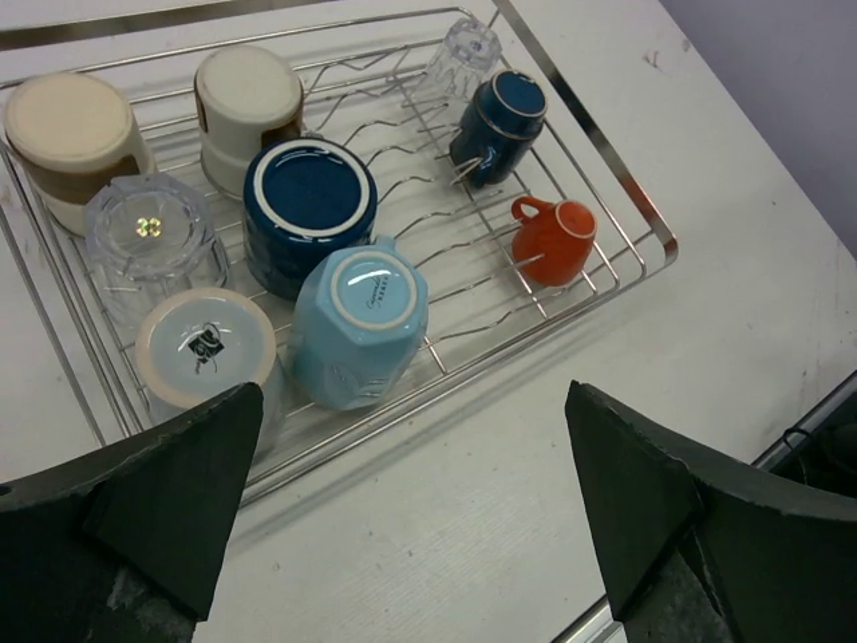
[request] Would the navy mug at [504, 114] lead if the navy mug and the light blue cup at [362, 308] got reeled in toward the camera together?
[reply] No.
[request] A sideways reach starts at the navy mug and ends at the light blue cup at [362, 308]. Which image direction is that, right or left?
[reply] Left.
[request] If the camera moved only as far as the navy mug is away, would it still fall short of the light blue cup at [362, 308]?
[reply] No.
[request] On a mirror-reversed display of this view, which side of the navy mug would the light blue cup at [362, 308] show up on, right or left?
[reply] Right.
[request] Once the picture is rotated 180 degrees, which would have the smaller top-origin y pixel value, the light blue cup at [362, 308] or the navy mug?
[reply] The light blue cup.
